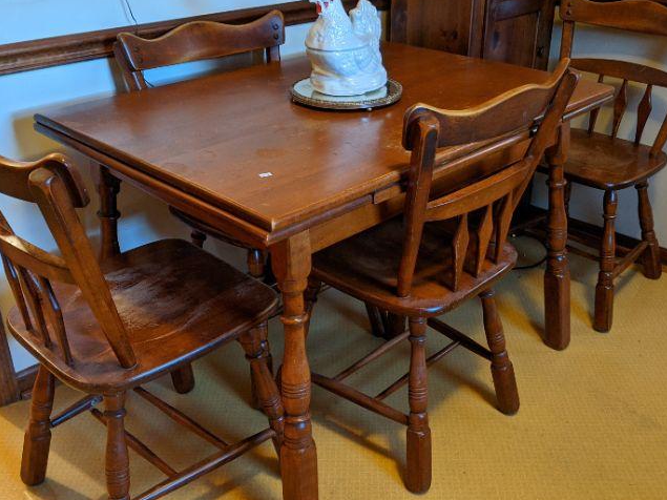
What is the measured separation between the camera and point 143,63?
1833 millimetres

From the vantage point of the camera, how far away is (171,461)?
1763 mm

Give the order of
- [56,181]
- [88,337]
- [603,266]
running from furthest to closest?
[603,266], [88,337], [56,181]

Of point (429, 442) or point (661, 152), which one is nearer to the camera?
point (429, 442)

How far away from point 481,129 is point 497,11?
3.39ft

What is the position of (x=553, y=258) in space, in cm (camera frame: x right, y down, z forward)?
(62, 3, 205)

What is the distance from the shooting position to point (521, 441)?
181 centimetres

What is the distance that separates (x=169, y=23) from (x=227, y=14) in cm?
19

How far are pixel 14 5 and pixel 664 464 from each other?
186 centimetres

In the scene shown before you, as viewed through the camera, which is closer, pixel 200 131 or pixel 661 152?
pixel 200 131

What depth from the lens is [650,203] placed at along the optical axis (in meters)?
2.53

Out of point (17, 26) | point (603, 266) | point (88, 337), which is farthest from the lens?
point (603, 266)

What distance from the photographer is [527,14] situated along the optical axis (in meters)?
2.38

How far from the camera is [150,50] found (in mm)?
1836

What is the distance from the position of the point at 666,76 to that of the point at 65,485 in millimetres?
2045

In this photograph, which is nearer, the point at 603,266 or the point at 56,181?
the point at 56,181

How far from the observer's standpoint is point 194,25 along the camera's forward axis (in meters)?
1.91

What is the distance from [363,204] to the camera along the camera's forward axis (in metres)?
1.30

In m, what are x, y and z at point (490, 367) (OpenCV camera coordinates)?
(0.43, 0.33, 2.02)

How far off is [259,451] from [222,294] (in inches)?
18.9

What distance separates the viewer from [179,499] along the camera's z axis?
1652 millimetres

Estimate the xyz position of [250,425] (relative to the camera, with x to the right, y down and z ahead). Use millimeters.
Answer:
(-213, 452, 1870)

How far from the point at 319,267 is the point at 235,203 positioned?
0.46 metres
